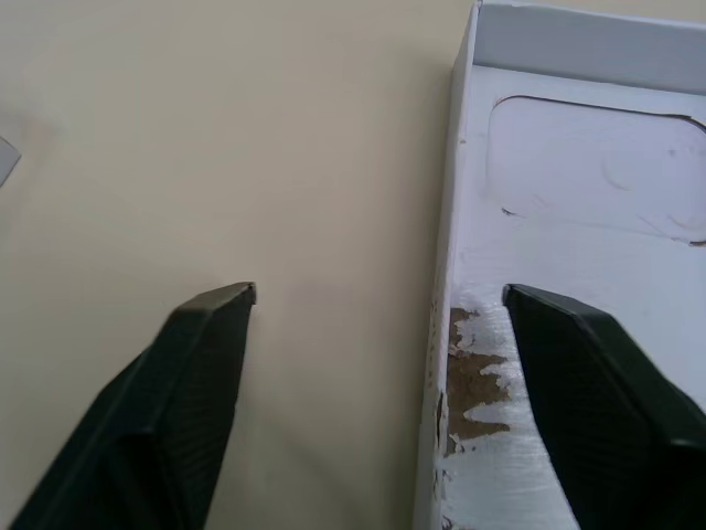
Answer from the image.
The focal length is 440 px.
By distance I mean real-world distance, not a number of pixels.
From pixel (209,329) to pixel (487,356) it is 6.9cm.
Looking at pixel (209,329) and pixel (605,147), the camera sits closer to pixel (209,329).
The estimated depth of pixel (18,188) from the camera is 12.4cm.
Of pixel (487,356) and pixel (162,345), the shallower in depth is pixel (162,345).
